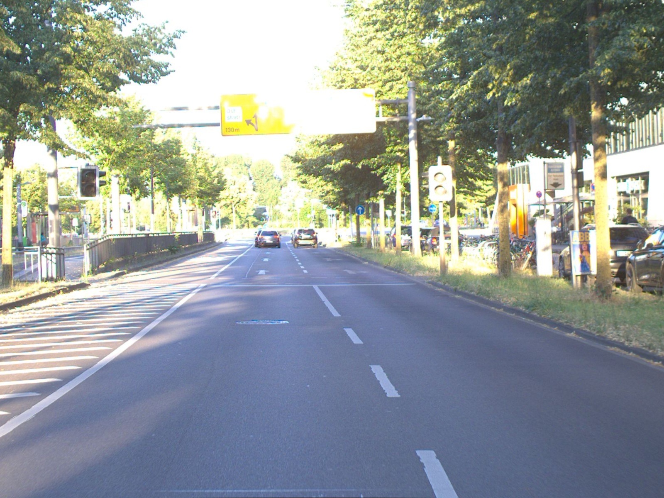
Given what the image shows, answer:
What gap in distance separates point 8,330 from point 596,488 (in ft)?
45.4

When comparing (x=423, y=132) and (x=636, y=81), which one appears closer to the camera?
(x=636, y=81)

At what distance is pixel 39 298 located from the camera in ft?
92.8

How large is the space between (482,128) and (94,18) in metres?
15.5

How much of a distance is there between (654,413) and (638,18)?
1296cm

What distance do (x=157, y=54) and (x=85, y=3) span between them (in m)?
2.07

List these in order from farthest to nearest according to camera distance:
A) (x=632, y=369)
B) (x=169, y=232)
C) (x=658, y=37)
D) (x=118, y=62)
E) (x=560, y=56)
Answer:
(x=169, y=232) → (x=118, y=62) → (x=560, y=56) → (x=658, y=37) → (x=632, y=369)

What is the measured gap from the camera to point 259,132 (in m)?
58.6

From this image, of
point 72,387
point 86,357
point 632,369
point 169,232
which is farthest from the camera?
point 169,232

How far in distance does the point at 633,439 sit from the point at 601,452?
0.75 meters

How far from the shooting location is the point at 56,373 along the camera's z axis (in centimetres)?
1461

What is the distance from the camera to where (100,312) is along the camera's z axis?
2567cm

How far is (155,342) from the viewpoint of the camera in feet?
60.1

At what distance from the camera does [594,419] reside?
11.0 meters

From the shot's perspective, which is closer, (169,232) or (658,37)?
(658,37)

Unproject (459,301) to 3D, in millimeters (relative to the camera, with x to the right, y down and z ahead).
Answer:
(2528, 1034, 28220)

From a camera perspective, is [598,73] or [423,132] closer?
[598,73]

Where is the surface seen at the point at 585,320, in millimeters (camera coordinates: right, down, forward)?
(3608, 1013, 20327)

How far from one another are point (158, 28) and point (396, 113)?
30606mm

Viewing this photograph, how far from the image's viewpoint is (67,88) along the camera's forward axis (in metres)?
32.5

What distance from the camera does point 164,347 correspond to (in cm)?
1766

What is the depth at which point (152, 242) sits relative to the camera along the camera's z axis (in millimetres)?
59124

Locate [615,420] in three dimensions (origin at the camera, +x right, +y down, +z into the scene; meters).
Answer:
(2.17, 1.30, 10.93)
